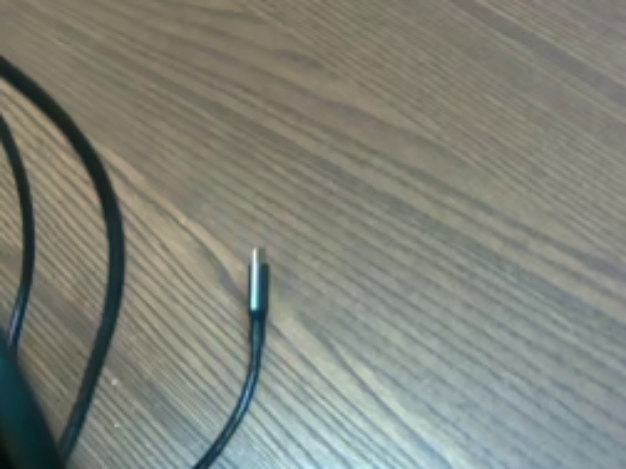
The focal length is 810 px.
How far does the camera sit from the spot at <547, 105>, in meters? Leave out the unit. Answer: 0.455
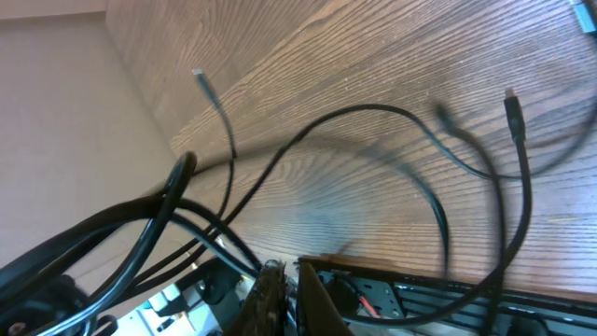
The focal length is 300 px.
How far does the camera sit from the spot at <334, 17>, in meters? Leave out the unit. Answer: 0.337
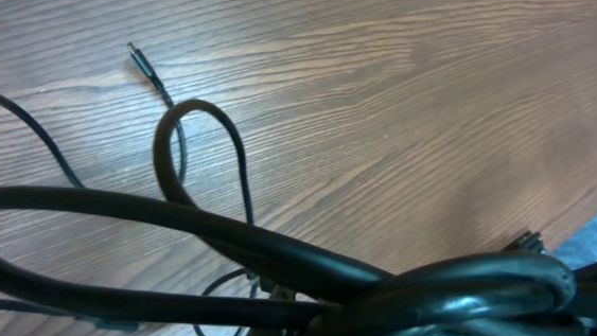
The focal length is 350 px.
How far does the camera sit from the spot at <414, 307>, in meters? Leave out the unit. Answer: 0.070
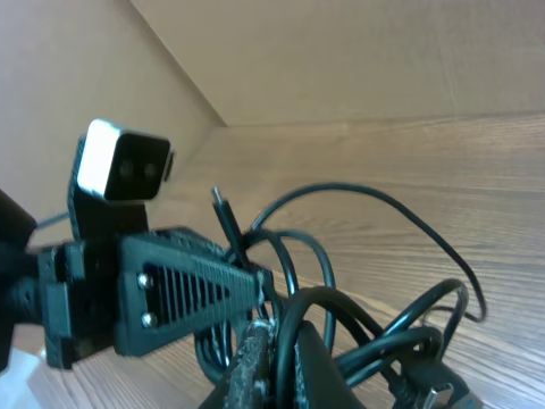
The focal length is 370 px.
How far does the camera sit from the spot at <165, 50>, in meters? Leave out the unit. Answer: 1.026
